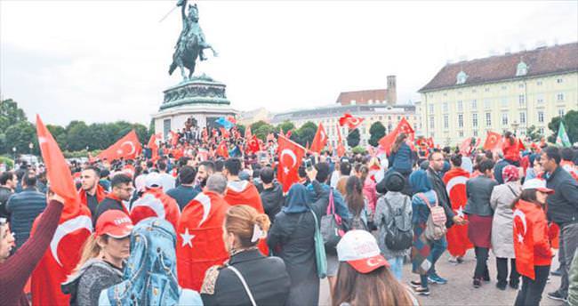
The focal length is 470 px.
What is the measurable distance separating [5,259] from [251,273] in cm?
156

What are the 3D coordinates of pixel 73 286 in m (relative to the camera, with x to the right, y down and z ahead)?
(-1.45, 0.90, 3.18)

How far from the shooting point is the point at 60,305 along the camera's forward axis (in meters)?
4.93

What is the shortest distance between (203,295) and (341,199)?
10.8 feet

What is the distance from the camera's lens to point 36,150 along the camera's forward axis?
7406 cm

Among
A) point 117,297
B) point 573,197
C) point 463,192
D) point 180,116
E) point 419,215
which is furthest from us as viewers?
point 180,116

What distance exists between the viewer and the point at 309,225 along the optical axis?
17.3 ft

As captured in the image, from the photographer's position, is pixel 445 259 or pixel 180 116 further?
pixel 180 116

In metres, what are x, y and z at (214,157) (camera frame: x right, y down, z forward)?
(-2.81, 0.19, 17.92)

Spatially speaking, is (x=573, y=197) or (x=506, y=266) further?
(x=506, y=266)

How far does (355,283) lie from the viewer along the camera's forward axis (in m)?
2.57

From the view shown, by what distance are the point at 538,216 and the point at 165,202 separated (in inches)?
172

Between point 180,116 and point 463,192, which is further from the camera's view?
point 180,116

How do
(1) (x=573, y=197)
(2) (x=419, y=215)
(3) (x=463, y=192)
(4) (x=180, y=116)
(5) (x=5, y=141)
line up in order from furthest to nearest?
(5) (x=5, y=141)
(4) (x=180, y=116)
(3) (x=463, y=192)
(2) (x=419, y=215)
(1) (x=573, y=197)

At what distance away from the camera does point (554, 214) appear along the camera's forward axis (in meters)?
6.22

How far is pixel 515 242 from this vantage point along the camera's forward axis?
5.80m

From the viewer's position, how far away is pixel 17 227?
6.53 m

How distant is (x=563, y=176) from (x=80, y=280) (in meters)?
5.84

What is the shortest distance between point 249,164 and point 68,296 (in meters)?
9.99

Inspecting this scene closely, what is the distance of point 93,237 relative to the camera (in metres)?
3.37

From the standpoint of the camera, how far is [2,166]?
44.3 ft

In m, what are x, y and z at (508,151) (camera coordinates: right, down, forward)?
(5.65, -0.03, 12.19)

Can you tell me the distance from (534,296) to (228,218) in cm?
441
